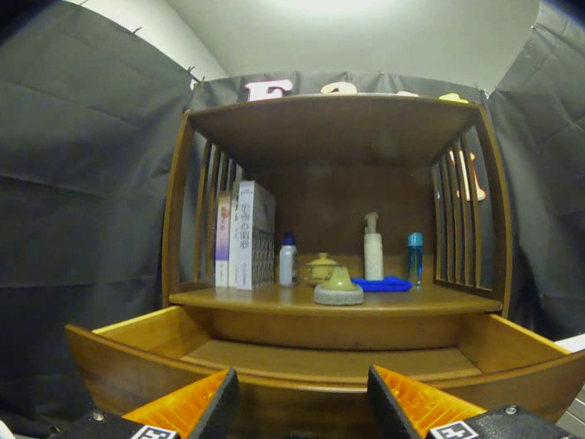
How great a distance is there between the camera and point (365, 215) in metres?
0.711

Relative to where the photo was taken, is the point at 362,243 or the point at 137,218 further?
the point at 137,218

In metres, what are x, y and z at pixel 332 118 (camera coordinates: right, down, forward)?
(0.075, -0.228, 0.494)

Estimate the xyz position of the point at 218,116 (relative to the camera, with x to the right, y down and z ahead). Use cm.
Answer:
(-14.1, -23.3, 47.8)

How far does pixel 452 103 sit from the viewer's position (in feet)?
1.268

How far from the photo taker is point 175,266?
0.424m

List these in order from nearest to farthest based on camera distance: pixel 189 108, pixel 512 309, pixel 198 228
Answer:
pixel 198 228, pixel 512 309, pixel 189 108

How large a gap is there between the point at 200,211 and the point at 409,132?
474 mm

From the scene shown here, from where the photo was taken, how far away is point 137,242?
0.938 metres

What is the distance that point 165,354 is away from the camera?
327 millimetres

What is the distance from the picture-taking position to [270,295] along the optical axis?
456mm

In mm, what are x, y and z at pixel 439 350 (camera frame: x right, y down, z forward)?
(264, 257, 375)

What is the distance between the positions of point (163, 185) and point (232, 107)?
2.622ft

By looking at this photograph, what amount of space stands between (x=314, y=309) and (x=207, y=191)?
37.9cm

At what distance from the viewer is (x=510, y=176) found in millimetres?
1071

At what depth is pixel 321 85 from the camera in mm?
1557

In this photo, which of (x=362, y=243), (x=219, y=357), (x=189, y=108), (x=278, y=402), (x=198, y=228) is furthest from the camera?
(x=189, y=108)

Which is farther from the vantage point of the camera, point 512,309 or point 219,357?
point 512,309

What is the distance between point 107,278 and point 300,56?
7.893ft

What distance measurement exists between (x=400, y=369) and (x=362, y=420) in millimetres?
261

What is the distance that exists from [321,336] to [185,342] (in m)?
0.236

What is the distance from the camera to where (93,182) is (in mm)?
812

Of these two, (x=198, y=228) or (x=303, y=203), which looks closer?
(x=198, y=228)
